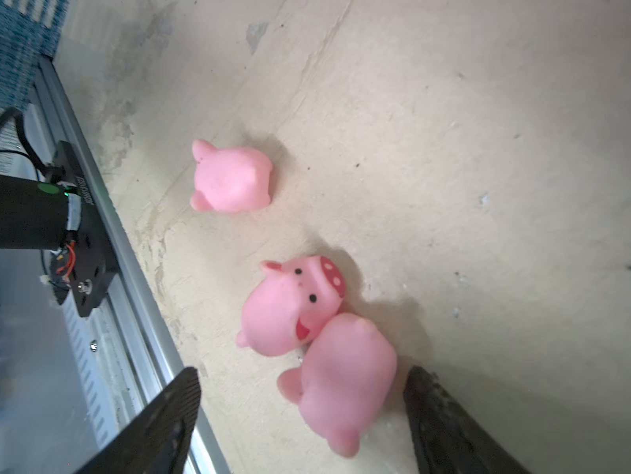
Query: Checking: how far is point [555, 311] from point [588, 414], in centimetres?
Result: 2.6
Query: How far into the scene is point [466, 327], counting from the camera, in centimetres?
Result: 9.3
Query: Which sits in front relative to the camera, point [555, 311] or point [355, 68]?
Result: point [555, 311]
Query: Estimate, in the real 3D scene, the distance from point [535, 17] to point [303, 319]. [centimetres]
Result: 12.0
